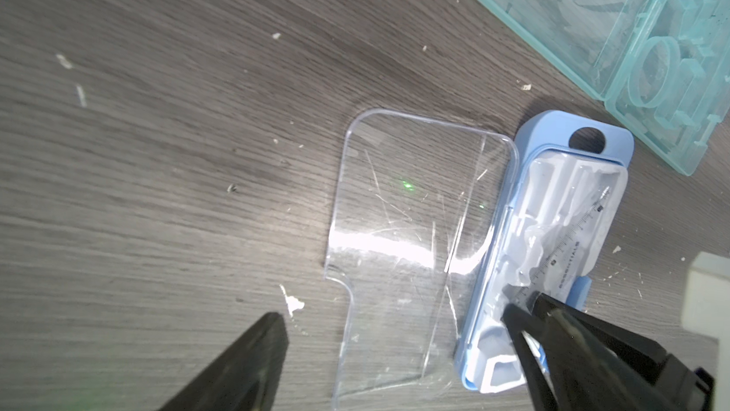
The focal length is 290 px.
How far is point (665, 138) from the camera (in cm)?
25.0
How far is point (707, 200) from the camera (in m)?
0.315
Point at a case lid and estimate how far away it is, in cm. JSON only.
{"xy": [423, 175], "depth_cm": 16.8}
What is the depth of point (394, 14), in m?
0.138
